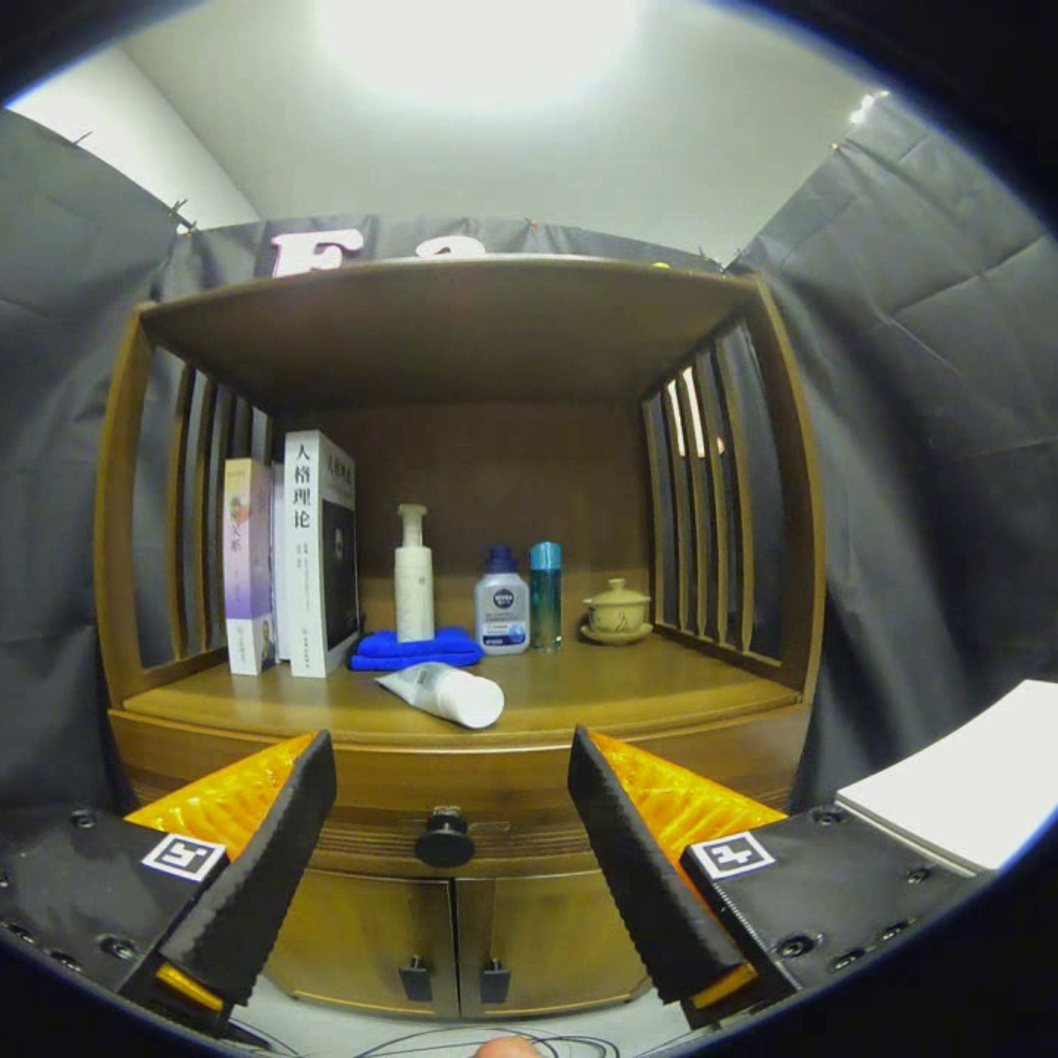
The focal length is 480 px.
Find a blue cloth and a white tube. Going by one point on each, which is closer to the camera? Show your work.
Blue cloth: pixel (381, 656), depth: about 46.7 cm
White tube: pixel (432, 685), depth: about 32.8 cm
Compare the depths: 32.8 < 46.7
Closer: white tube
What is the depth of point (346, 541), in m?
0.539
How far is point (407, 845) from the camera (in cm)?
27.4
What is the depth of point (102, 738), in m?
0.649
